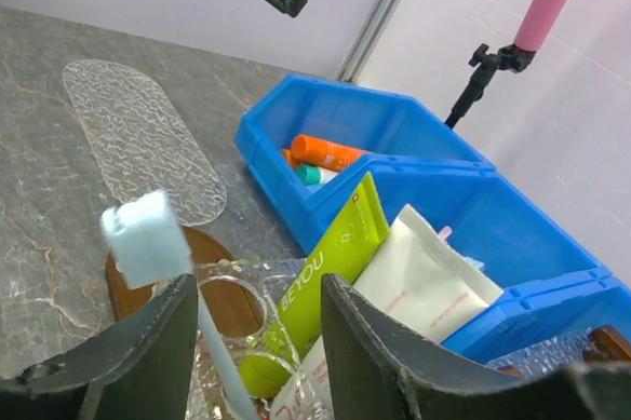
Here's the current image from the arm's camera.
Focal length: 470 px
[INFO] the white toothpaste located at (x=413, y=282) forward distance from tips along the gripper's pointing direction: 21 millimetres
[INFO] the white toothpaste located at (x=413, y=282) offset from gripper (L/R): 62 millimetres to the right
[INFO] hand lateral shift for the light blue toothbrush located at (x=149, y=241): 32 millimetres to the left
